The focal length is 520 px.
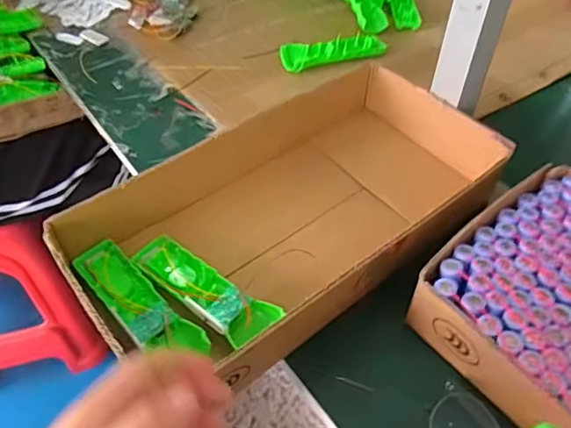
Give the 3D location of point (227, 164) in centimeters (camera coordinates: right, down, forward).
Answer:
(-6.3, -5.4, 55.9)

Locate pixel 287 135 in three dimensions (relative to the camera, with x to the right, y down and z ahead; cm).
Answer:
(0.3, -9.1, 59.9)

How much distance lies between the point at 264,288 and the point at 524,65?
1.819 feet

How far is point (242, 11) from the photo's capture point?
88.9 centimetres

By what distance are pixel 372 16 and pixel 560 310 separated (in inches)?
23.68

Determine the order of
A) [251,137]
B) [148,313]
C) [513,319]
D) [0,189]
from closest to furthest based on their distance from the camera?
[513,319], [148,313], [251,137], [0,189]

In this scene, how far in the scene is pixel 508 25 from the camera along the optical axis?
85.4cm

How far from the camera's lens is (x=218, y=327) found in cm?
43.7

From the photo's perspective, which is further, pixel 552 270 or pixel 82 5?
pixel 82 5

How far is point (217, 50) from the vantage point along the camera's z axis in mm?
797

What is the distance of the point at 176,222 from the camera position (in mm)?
549

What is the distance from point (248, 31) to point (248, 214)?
42.3 cm

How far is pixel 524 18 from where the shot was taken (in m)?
0.883

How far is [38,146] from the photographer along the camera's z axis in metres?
0.879

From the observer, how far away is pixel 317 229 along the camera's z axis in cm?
54.6

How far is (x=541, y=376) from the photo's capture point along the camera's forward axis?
36.6 cm

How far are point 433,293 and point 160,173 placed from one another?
10.99 inches

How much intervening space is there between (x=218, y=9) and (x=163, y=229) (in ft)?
1.656

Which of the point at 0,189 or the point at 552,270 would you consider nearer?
the point at 552,270

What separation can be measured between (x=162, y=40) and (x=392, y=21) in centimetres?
37.8

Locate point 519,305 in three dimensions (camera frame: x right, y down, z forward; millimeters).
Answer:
(183, 72, 403)

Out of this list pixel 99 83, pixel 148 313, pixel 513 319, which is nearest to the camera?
pixel 513 319
